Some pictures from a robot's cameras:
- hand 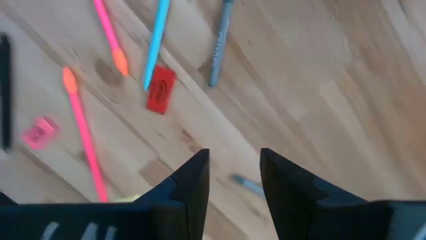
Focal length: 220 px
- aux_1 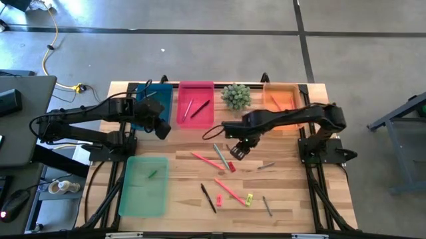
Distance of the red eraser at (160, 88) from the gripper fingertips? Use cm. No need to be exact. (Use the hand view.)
14 cm
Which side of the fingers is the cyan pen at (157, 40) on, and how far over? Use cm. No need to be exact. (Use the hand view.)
left: 7 cm
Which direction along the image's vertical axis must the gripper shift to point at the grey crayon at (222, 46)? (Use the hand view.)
up
